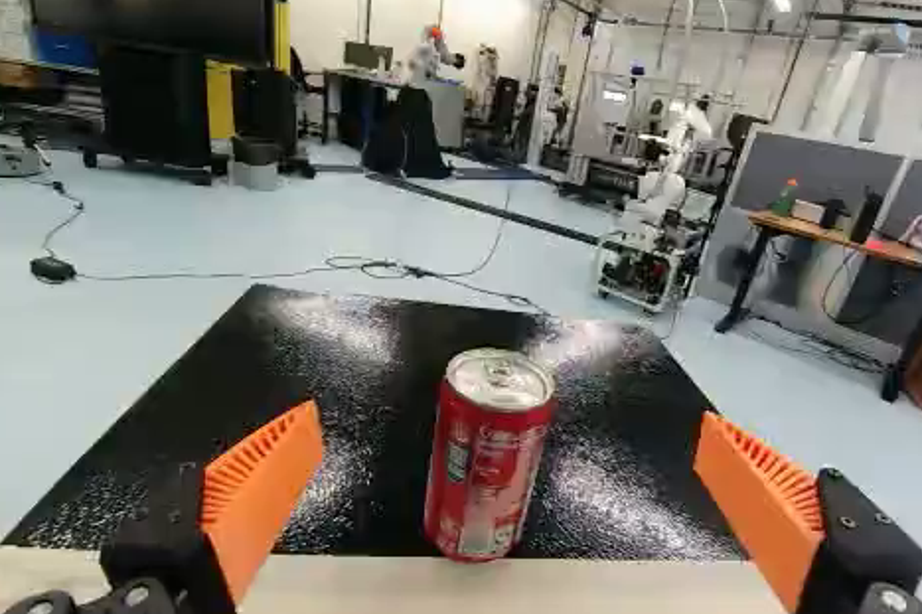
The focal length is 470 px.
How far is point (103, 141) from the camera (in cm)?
365.7
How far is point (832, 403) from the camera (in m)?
2.360
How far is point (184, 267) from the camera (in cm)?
232.1
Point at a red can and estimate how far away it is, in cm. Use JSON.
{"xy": [492, 419], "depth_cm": 21.7}
